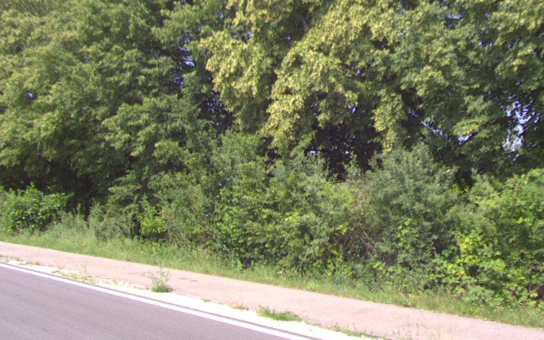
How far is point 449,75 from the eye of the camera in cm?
963

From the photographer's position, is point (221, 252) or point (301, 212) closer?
point (301, 212)

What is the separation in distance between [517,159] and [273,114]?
6.02m

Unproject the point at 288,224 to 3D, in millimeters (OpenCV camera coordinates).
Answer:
(397, 1232, 11675)

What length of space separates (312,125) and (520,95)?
481 cm

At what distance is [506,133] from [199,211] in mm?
8271

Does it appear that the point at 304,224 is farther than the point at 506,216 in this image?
Yes

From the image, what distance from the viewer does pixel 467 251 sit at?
29.1ft

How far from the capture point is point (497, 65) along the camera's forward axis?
32.7 feet

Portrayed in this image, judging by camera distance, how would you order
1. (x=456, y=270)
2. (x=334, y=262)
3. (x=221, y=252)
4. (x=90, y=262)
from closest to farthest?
(x=456, y=270)
(x=334, y=262)
(x=221, y=252)
(x=90, y=262)

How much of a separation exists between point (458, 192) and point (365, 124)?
3.32m

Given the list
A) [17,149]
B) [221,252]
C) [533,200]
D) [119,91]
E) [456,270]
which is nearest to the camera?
[533,200]

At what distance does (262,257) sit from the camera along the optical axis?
1232cm

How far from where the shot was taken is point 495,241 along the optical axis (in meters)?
8.87

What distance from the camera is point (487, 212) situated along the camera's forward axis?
9157 mm

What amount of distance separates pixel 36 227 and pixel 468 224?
20094mm

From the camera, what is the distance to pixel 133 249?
16.5m

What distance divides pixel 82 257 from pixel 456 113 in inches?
453

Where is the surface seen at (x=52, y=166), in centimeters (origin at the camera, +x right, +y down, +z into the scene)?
(-1218, -16, 2839)

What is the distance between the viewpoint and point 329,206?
1116 cm

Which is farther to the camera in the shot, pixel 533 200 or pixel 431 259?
pixel 431 259

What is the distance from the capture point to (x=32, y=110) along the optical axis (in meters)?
25.9

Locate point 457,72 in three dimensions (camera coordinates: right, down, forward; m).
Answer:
(3.58, -1.82, 9.66)
